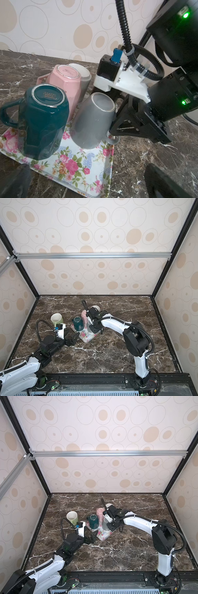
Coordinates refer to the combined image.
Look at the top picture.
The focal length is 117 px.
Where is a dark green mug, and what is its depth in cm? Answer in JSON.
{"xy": [42, 120], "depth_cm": 15.9}
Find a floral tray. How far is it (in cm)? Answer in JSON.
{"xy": [84, 167], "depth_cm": 23.4}
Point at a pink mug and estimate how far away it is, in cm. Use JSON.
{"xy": [66, 81], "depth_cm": 22.0}
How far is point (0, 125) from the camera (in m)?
0.234
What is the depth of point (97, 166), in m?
0.246
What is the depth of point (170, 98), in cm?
16.0
